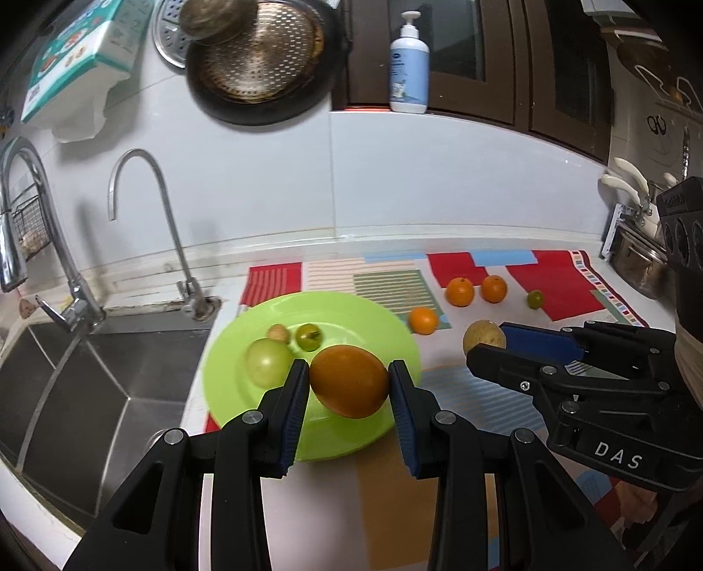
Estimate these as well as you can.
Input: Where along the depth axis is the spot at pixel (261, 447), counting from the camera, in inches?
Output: 2.7in.
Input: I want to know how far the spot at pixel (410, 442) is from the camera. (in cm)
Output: 7.7cm.
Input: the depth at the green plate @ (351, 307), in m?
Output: 0.331m.
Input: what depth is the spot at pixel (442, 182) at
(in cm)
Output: 39.6cm.
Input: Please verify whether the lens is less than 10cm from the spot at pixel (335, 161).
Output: No.
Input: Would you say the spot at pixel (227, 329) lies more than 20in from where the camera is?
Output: No.
